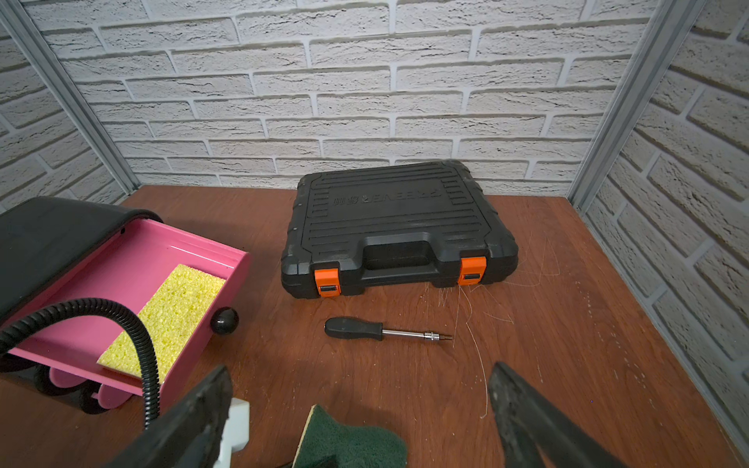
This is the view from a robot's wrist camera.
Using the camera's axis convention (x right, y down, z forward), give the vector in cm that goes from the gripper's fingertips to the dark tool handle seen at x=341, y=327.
-2.9, 8.1, 28.6
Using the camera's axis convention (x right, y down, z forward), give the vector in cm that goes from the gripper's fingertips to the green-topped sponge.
0.2, 17.0, 19.0
